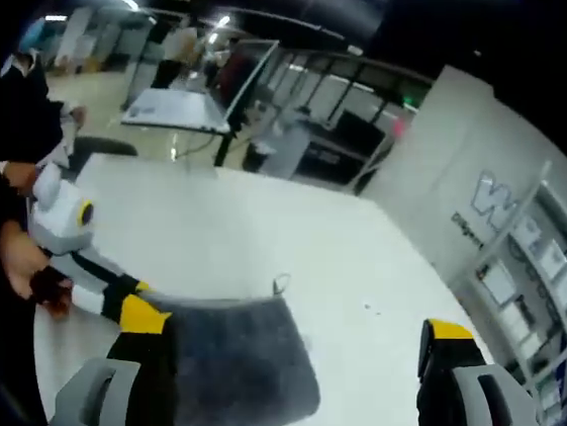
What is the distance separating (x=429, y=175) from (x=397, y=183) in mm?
417

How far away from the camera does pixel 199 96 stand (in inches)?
25.09

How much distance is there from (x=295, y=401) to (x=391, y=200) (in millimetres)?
2589

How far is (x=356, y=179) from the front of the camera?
2.645 meters

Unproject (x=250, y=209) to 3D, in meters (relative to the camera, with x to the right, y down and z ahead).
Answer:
(-0.077, -0.007, 0.493)

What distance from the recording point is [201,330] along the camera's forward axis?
18.6 cm

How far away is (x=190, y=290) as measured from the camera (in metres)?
0.270

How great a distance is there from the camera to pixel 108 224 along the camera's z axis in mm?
271

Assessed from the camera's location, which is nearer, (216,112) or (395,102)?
(216,112)

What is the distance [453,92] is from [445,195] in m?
1.297

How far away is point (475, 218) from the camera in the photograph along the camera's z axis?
1.645m

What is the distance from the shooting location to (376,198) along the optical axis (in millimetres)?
2535

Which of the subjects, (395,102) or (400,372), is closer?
(400,372)

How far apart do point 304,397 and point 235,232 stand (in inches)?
12.45

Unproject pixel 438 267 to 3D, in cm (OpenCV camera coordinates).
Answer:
(179.3, 61.8, 196.2)

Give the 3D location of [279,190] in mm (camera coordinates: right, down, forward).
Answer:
(-12, -66, 639)

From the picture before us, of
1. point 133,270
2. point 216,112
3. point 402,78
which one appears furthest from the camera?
point 402,78

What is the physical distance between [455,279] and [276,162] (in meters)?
2.456

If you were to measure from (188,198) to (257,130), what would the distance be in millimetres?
2416

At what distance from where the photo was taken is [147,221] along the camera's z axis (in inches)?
12.69

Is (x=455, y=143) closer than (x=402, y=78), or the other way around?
(x=455, y=143)

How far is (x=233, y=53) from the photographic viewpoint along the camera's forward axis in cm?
55.4

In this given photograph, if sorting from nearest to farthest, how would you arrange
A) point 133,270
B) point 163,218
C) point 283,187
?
point 133,270 < point 163,218 < point 283,187
